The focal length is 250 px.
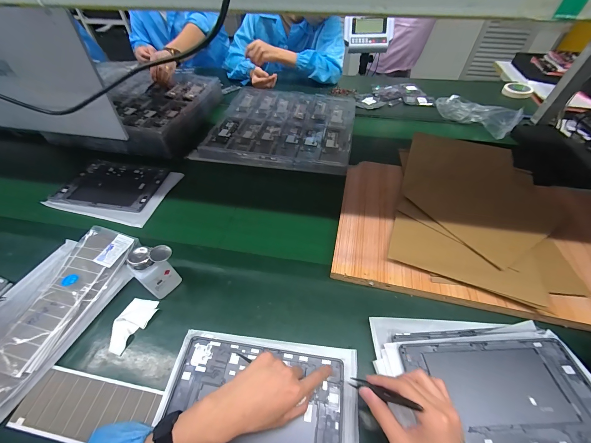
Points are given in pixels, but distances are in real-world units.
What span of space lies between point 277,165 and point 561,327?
679 mm

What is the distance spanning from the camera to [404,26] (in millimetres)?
1484

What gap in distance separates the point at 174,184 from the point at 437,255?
2.155 feet

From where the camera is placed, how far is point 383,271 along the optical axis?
48.1cm

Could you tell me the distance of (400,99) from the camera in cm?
99.9

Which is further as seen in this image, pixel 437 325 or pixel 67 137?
pixel 67 137

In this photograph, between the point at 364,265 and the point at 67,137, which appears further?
the point at 67,137

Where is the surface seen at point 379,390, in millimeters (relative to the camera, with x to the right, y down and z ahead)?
(100, 201, 300)

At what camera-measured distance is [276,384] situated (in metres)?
0.321

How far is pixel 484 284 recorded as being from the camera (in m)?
0.459

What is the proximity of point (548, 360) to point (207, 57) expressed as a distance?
5.185ft

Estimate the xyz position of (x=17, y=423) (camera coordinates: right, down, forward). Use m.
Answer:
(-0.404, 0.294, 0.367)

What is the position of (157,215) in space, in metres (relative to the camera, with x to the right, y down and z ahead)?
(-0.339, -0.014, 0.621)

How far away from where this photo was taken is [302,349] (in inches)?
16.67

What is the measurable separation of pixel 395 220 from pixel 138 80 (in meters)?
1.042

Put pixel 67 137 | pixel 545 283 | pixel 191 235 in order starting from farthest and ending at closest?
pixel 67 137
pixel 191 235
pixel 545 283

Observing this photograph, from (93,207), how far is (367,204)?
65.6 cm

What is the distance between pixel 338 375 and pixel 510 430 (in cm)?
22.8

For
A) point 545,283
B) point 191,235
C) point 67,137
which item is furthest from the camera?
point 67,137

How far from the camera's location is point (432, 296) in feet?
1.519

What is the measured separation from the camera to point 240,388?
318 millimetres

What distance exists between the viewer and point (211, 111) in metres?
0.931
